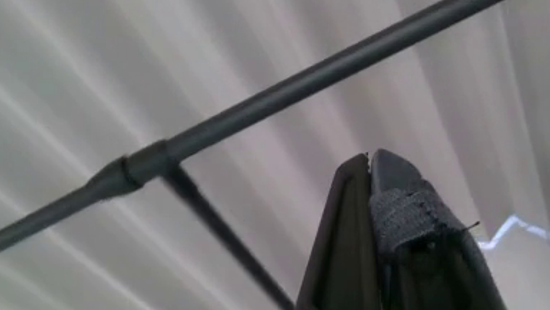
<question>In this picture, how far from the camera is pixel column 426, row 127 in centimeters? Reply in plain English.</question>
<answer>The range from the camera to pixel column 426, row 127 is 120.5 centimeters.</answer>
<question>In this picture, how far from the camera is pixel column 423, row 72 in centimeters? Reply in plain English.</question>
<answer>The range from the camera to pixel column 423, row 72 is 110.9 centimeters.</answer>
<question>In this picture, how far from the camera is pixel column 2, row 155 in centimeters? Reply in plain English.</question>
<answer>The range from the camera to pixel column 2, row 155 is 113.1 centimeters.</answer>
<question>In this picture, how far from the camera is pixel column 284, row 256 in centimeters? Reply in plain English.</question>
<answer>The range from the camera to pixel column 284, row 256 is 143.7 centimeters.</answer>
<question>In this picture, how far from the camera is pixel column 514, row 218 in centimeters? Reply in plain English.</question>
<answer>The range from the camera to pixel column 514, row 218 is 143.2 centimeters.</answer>
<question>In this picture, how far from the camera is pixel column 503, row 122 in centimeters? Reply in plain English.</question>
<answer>The range from the camera to pixel column 503, row 122 is 119.7 centimeters.</answer>
